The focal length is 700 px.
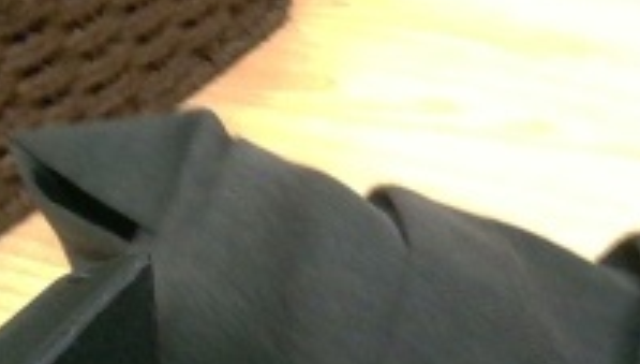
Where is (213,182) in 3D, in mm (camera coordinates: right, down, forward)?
(-21, 0, 140)

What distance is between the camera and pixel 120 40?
245 millimetres

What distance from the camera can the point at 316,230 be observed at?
0.14 meters

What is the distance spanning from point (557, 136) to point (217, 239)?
16.9cm

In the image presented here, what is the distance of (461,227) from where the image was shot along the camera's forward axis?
16.5cm

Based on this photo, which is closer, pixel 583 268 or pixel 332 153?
pixel 583 268

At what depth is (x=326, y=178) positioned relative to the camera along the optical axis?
0.15m

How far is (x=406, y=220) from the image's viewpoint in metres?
0.16

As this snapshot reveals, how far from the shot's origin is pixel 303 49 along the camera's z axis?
31.0cm

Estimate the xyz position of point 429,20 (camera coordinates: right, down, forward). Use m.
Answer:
(0.050, -0.072, 0.326)

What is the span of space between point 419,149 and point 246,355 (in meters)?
0.15

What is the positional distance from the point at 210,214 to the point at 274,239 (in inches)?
0.53

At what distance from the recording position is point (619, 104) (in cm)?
27.2

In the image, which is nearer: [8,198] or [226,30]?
[8,198]

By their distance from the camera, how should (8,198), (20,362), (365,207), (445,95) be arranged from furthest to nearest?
(445,95)
(8,198)
(365,207)
(20,362)

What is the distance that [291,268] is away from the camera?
130 mm

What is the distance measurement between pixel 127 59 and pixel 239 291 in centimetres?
14.6

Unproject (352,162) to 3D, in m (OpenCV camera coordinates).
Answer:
(0.012, -0.006, 0.252)

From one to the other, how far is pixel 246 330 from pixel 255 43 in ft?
0.67

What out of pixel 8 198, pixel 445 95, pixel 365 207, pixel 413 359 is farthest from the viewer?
pixel 445 95

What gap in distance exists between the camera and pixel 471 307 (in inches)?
5.54

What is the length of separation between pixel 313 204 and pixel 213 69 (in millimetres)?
162
